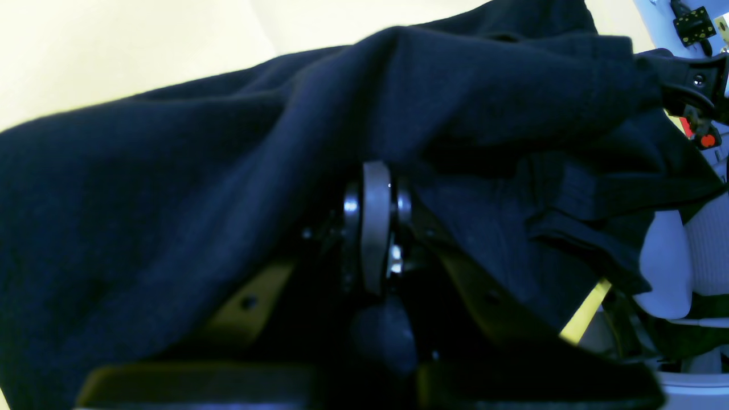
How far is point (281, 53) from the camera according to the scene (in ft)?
0.464

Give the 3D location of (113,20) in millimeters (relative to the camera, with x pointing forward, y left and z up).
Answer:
(111, 94, 69)

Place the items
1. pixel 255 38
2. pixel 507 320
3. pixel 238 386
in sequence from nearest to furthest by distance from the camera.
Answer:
pixel 238 386, pixel 507 320, pixel 255 38

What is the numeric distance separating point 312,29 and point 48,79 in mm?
104

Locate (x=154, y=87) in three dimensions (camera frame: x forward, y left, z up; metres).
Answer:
(0.113, 0.080, 0.044)

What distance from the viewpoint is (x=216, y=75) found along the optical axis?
123 mm

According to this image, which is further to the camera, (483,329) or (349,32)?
(349,32)

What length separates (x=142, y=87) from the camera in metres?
0.111

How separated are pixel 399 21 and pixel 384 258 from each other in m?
0.153

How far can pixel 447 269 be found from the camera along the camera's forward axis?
0.234 ft

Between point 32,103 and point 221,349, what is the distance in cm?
10.8

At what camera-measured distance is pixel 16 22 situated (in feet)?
0.317

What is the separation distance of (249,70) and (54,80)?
62mm

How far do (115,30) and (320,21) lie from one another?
8.7cm

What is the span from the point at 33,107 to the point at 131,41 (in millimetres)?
39

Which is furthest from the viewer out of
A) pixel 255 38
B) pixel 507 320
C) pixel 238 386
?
pixel 255 38

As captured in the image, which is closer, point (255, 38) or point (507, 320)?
point (507, 320)

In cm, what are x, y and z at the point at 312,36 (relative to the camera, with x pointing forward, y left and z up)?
(15.2, 2.8, 8.5)

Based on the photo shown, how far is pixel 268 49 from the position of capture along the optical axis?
0.139 metres

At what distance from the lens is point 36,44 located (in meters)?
0.098

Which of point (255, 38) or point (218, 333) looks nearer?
point (218, 333)

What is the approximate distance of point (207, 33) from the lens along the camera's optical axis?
0.417ft

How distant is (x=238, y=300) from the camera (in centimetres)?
6.3
